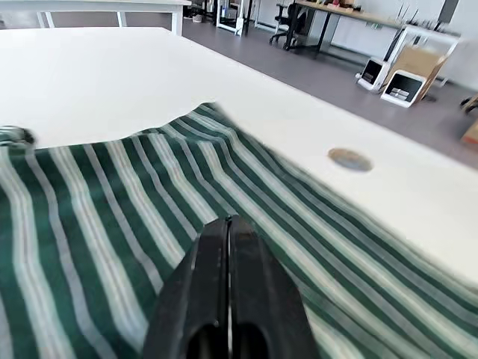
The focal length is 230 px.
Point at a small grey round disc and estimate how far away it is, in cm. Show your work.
Pixel: (349, 160)
Endpoints: (329, 151), (372, 167)
Span in the image = sqrt((372 - 329)^2 + (167 - 151)^2) = 46 px
Physical span: about 5.4 cm
Distance = focal length * physical span / span in the image = 230 * 5.4 / 46 = 27.0 cm
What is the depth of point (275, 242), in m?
0.180
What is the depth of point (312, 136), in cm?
31.0
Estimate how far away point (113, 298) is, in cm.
13.1
